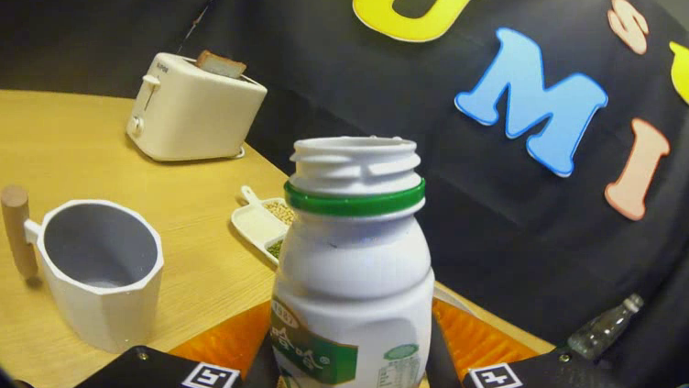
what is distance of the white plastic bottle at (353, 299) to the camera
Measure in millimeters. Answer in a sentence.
The z-distance from the camera to the white plastic bottle at (353, 299) is 81 millimetres.

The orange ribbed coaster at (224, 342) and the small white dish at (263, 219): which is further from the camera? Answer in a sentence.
Measured from the camera, the farther of the orange ribbed coaster at (224, 342) and the small white dish at (263, 219) is the small white dish.

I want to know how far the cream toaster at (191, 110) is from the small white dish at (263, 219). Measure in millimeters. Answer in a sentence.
The Euclidean distance from the cream toaster at (191, 110) to the small white dish at (263, 219) measures 234 millimetres.

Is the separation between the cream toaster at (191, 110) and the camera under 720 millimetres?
yes

